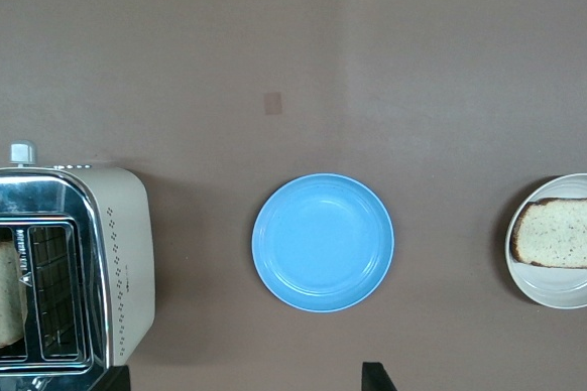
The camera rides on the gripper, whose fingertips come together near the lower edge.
Compute the distance along the gripper's forward axis from the finger tips to the toaster at (123, 262). Give it in cm. Digits only.
=> 27.0
In the left-right direction, how far is the toaster at (123, 262) from the fingers in cm?
=> left: 15.7
